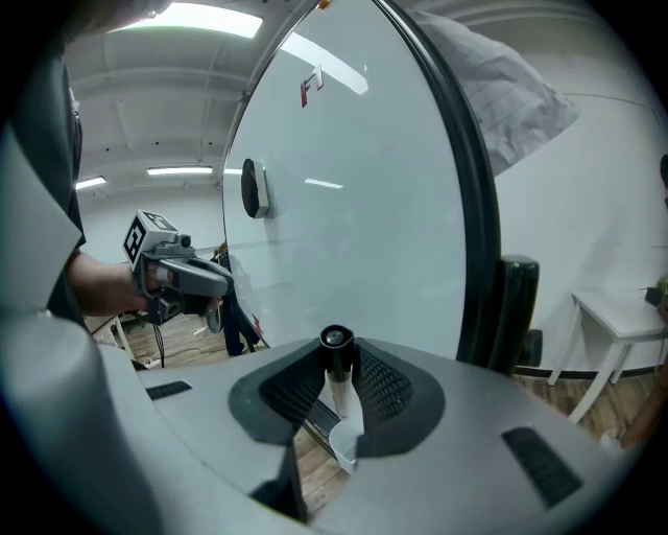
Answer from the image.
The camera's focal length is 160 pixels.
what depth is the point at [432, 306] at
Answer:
10.0 cm.
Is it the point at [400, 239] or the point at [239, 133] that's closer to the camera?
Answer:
The point at [400, 239].
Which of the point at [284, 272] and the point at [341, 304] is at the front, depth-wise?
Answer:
The point at [341, 304].
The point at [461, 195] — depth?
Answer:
7.5 cm.
